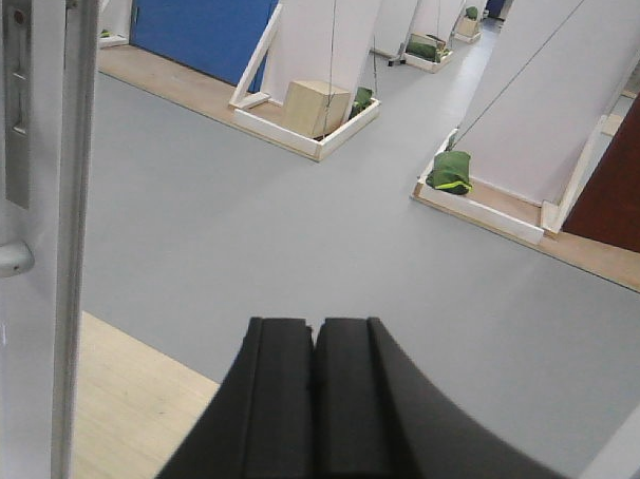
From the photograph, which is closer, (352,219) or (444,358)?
(444,358)

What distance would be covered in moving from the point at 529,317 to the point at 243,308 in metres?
1.08

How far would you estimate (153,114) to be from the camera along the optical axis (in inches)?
102.64

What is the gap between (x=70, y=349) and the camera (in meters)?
0.50

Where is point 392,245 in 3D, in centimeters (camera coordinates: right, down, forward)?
(29.3, 2.4, 214.1)

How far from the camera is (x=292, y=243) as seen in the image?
195.9 cm

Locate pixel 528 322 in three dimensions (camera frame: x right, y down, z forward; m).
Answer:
(0.757, 0.301, 1.941)

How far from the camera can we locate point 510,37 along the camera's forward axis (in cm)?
256.9

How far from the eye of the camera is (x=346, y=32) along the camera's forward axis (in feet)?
9.21

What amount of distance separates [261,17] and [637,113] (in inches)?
78.60

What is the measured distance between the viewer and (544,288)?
216.8 cm

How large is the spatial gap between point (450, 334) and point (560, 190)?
1.45 metres

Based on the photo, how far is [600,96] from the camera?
8.342 ft

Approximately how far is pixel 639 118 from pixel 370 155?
1.27m

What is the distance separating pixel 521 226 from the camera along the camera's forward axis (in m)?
2.46

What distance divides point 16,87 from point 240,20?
9.685 ft

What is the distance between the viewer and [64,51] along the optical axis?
0.33 m

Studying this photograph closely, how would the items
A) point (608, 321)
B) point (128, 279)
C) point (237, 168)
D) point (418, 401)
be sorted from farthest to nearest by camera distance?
point (237, 168) → point (608, 321) → point (128, 279) → point (418, 401)

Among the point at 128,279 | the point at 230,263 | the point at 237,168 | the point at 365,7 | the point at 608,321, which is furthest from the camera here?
the point at 365,7

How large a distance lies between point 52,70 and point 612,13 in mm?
2698

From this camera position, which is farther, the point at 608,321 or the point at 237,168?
the point at 237,168

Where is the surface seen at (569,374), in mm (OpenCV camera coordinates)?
(814, 439, 1756)

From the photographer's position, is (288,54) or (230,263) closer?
(230,263)
